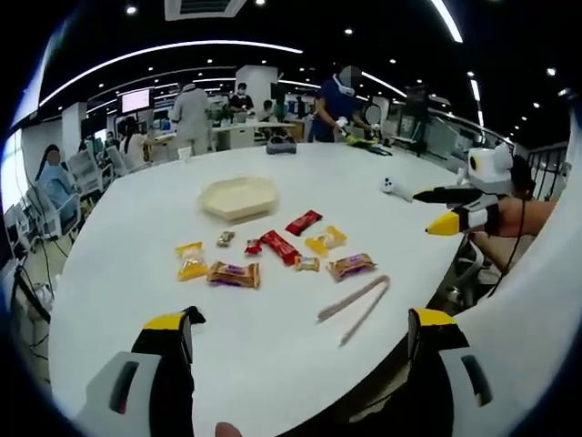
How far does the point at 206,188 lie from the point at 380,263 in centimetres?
47.0

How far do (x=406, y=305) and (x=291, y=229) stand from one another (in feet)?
0.863

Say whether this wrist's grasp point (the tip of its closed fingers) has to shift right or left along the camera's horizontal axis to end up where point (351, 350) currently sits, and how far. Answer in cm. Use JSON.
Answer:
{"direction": "right", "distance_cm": 7.1}

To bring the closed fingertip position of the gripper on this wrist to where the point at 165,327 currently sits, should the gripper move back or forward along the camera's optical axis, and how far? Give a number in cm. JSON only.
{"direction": "back", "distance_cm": 5.4}

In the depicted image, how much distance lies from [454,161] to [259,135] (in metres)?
4.818

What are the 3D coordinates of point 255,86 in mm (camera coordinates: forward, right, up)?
(4593, -1194, 4117)

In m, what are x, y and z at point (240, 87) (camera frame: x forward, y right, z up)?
(3.293, -1.203, 2.950)

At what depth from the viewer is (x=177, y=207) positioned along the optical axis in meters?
0.461

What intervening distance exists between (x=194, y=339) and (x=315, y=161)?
87.2 centimetres

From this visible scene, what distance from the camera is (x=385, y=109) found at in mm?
4853

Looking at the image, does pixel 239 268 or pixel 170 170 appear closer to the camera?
pixel 239 268

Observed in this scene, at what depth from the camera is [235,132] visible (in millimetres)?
2569

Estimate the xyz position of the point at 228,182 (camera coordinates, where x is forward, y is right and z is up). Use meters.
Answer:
(0.544, -0.201, 0.124)

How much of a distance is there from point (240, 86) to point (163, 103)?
9.999 ft

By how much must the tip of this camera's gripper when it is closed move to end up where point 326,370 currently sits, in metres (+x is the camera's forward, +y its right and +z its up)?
(0.048, 0.038, -0.117)

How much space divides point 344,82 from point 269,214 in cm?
155.9

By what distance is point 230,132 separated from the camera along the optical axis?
2.517 metres

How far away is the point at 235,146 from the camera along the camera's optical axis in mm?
2670

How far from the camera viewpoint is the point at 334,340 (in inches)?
8.13

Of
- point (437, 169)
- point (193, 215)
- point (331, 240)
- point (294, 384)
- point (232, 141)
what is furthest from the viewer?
point (232, 141)

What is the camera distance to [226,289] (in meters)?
0.265

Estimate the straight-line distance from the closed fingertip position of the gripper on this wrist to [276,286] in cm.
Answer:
16.3

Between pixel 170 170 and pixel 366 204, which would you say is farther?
pixel 170 170

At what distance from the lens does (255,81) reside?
4518 millimetres

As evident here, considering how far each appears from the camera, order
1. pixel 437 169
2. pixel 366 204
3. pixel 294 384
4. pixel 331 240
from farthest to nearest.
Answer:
1. pixel 437 169
2. pixel 366 204
3. pixel 331 240
4. pixel 294 384

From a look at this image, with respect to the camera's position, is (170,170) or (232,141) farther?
(232,141)

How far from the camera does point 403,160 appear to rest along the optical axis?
122.7 cm
